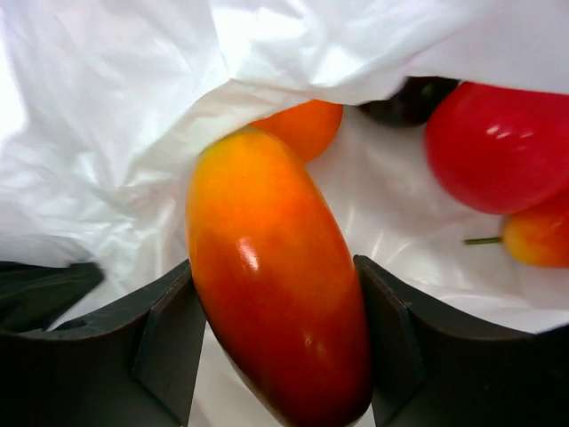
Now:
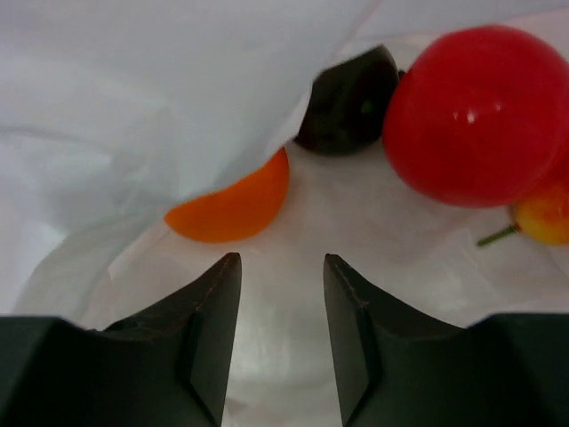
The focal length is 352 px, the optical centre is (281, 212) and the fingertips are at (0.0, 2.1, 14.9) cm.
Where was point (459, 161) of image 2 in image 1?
[476, 166]
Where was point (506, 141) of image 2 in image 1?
[518, 165]
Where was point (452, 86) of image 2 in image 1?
[497, 105]
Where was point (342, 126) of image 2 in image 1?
[401, 101]
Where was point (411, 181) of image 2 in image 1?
[434, 168]
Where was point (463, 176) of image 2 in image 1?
[474, 180]
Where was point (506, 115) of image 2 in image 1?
[529, 142]
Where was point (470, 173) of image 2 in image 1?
[481, 180]
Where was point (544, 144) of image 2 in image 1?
[547, 178]
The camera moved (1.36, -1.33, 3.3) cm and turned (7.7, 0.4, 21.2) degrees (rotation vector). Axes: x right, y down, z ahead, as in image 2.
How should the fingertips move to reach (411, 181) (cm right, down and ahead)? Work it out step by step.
In image 1: (434, 168)
Lens distortion: small
Corrected for the turn = (434, 168) rotated by (-7.7, -0.4, -21.2) degrees = (411, 164)
Disparity in y = 164 − 181 = -17 px
Pixels from centre = 164 − 212 = -48 px
Depth = (focal length × move down − pixels from centre × move ahead) / disparity = (352 × (-1.33) − (-48) × 3.3) / (-17) = (-468.16 − (-158.4)) / (-17) = -309.76 / (-17) = 18.2 cm
Right of the camera = (x − centre x) × depth / focal length = (411 − 281) × 18.2 / 352 = 6.7 cm
Down from the camera = (y − centre y) × depth / focal length = (181 − 212) × 18.2 / 352 = -1.6 cm
From the fingertips = (right, down, depth) − fingertips = (6.7, -1.6, 18.2) − (0.0, 2.1, 14.9) = (6.7, -3.7, 3.3) cm
Would closing now pinch that exact spot? no
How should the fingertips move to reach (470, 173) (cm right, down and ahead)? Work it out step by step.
In image 1: (481, 180)
Lens distortion: too large to triangulate
Depth ≈ 15.2 cm
Right of the camera = (x − centre x) × depth / focal length = (470 − 281) × 15.2 / 352 = 8.2 cm
Down from the camera = (y − centre y) × depth / focal length = (173 − 212) × 15.2 / 352 = -1.7 cm
From the fingertips = (right, down, depth) − fingertips = (8.2, -1.7, 15.2) − (0.0, 2.1, 14.9) = (8.2, -3.8, 0.3) cm
Would closing now pinch that exact spot? no
